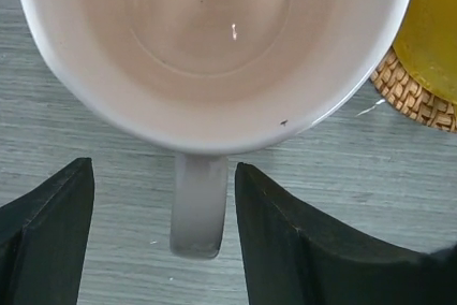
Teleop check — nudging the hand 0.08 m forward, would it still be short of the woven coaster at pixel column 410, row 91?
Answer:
No.
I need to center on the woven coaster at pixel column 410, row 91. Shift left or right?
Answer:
right
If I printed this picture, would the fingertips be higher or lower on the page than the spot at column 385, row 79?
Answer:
Lower.
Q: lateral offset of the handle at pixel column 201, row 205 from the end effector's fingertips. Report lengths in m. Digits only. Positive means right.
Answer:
0.011
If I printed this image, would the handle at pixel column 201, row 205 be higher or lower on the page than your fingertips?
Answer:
Lower.
